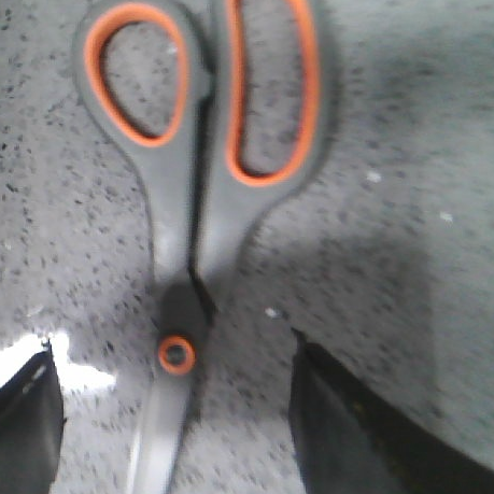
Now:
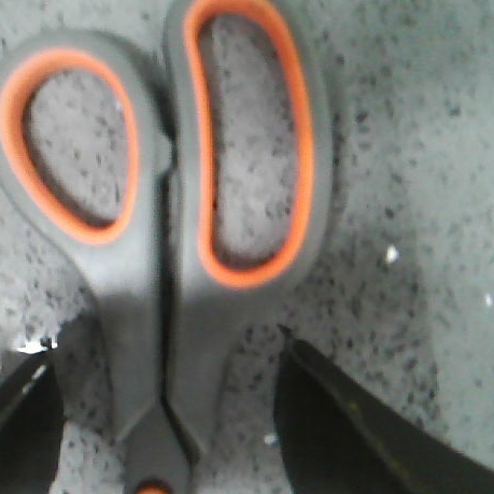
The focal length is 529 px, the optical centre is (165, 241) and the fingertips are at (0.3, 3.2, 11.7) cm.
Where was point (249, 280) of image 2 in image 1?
[261, 183]
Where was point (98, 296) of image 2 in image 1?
[147, 188]
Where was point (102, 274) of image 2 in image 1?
[152, 171]
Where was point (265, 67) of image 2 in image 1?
[285, 30]
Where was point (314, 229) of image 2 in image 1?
[314, 150]
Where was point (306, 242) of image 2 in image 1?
[307, 157]
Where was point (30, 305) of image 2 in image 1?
[93, 198]
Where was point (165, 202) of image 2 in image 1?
[203, 126]
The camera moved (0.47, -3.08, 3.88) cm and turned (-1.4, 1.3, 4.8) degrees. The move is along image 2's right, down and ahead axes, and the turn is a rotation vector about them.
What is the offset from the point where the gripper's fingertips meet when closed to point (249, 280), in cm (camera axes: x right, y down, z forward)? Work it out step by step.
In image 1: (261, 183)
Lens distortion: small
Corrected for the turn = (261, 183) rotated by (1.4, -1.3, -4.8) degrees = (243, 163)
Shift in y = 163 - 280 = -117 px
Pixels from centre = 163 - 241 = -78 px
Depth = (focal length × move down - pixels from centre × move ahead) / shift = (529 × (-3.08) - (-78) × 3.88) / (-117) = (-1629.32 - (-302.64)) / (-117) = -1326.68 / (-117) = 11.3 cm
Right of the camera = (x - centre x) × depth / focal length = (249 - 165) × 11.3 / 529 = 1.8 cm
Down from the camera = (y - centre y) × depth / focal length = (280 - 241) × 11.3 / 529 = 0.8 cm
Offset = (right, down, depth) - fingertips = (1.8, 0.8, 11.3) - (0.3, 3.2, 11.7) = (1.5, -2.4, -0.4) cm
Would closing now pinch that exact spot? no
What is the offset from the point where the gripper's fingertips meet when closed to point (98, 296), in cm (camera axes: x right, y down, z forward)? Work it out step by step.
In image 1: (147, 188)
Lens distortion: small
Corrected for the turn = (147, 188) rotated by (1.4, -1.3, -4.8) degrees = (130, 177)
Shift in y = 177 - 296 = -119 px
Pixels from centre = 177 - 241 = -64 px
Depth = (focal length × move down - pixels from centre × move ahead) / shift = (529 × (-3.08) - (-64) × 3.88) / (-119) = (-1629.32 - (-248.32)) / (-119) = -1381 / (-119) = 11.6 cm
Right of the camera = (x - centre x) × depth / focal length = (98 - 165) × 11.6 / 529 = -1.5 cm
Down from the camera = (y - centre y) × depth / focal length = (296 - 241) × 11.6 / 529 = 1.2 cm
Offset = (right, down, depth) - fingertips = (-1.5, 1.2, 11.6) - (0.3, 3.2, 11.7) = (-1.8, -2.0, -0.1) cm
Would closing now pinch that exact spot? no
